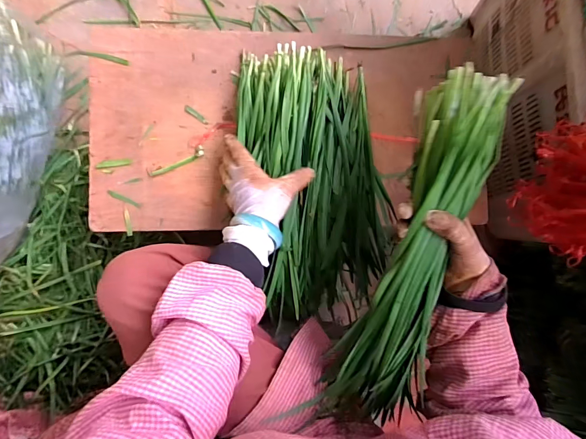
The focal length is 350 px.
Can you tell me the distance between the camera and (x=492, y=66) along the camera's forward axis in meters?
0.719

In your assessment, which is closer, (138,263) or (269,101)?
(138,263)

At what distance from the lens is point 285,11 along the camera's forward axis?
0.814 meters

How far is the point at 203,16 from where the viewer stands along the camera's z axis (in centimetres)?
80.5

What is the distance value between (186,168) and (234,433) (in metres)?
0.340

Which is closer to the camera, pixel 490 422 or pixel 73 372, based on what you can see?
pixel 490 422

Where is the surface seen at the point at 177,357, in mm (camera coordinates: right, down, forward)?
(-97, 117, 303)

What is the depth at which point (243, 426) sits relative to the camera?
0.378m

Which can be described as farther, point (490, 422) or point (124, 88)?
point (124, 88)

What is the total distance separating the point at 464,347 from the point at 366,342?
10.0cm

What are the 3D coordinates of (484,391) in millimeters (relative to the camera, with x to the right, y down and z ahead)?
(193, 173, 342)

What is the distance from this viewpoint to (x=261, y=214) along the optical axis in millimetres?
391

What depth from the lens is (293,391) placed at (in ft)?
1.319

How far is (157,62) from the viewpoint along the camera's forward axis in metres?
0.520

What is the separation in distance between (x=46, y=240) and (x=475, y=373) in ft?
2.412

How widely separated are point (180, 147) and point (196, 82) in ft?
0.322

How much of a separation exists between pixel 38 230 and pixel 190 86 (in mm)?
417

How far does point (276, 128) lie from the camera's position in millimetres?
455

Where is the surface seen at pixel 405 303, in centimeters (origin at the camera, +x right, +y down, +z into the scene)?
(11.5, 8.6, 35.4)

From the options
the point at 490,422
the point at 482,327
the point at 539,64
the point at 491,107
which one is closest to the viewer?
the point at 490,422

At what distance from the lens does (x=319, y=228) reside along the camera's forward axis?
48.4 centimetres

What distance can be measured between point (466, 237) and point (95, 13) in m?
0.867

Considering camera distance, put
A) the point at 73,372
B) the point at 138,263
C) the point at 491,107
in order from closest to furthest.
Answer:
the point at 491,107, the point at 138,263, the point at 73,372
